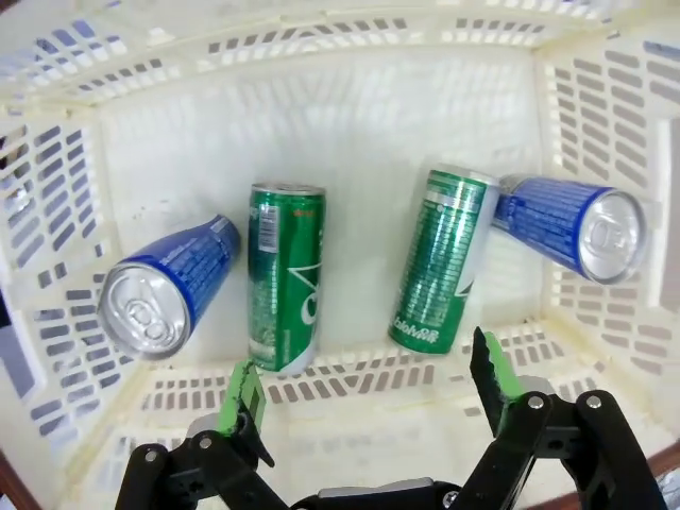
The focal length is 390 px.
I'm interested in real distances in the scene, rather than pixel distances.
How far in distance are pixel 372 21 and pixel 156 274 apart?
17.7cm

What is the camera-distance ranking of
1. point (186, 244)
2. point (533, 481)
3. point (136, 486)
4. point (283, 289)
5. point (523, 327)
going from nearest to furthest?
point (136, 486), point (533, 481), point (186, 244), point (283, 289), point (523, 327)

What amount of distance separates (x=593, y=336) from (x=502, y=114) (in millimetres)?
183

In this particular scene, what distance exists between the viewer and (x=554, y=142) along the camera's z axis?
0.860 ft

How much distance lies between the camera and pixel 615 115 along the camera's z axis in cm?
18.2

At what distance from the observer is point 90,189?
0.26 m

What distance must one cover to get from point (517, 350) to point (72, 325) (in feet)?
1.07

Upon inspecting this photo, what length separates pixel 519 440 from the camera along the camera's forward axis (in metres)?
0.08

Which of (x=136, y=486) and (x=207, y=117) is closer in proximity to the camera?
(x=136, y=486)

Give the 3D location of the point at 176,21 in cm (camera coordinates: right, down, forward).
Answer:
(-7.5, -10.9, 14.2)

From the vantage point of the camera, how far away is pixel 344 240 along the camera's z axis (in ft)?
0.96

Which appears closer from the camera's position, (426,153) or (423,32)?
(423,32)

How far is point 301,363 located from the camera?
10.87 inches

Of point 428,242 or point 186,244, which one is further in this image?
point 428,242

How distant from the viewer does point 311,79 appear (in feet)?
0.84

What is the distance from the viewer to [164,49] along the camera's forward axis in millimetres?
176

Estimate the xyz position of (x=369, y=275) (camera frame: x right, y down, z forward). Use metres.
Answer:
(0.022, 0.012, 0.301)

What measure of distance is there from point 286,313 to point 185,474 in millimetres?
169

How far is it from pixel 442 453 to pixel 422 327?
0.10 meters

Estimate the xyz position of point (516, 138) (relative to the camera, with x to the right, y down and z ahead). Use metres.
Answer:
(0.139, -0.097, 0.273)

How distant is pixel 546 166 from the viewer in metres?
0.28

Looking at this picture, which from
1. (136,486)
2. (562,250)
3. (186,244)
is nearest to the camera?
(136,486)

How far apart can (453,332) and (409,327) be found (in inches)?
1.29
